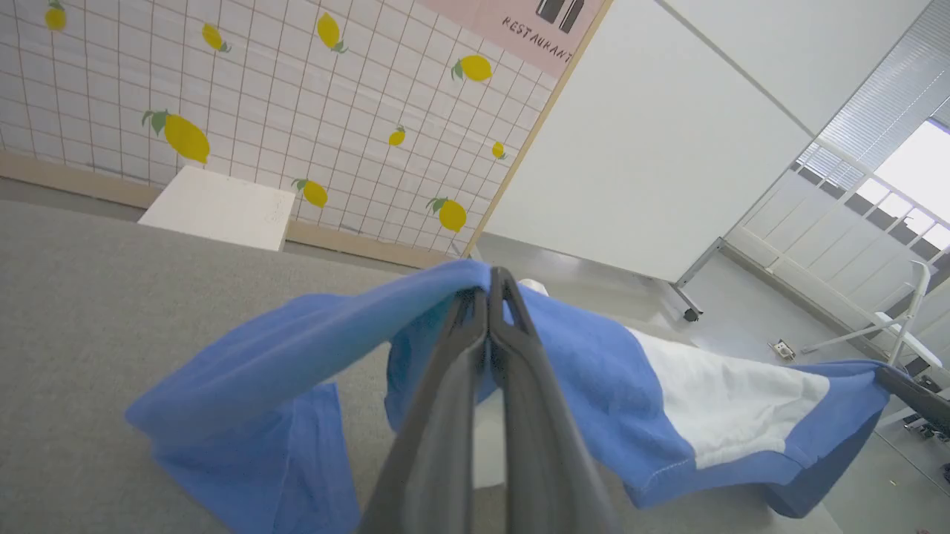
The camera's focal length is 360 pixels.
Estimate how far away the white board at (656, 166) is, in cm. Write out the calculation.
True span ≈ 78.5 cm
Edges: (602, 262), (719, 57)
Span in pixels = √((719 − 602)² + (262 − 57)²) = 236 px
Depth = focal length × true span ÷ span in pixels = 360 × 78.5 ÷ 236 = 119.7 cm
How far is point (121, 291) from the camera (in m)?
0.278
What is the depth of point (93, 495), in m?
0.181
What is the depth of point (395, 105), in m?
0.768
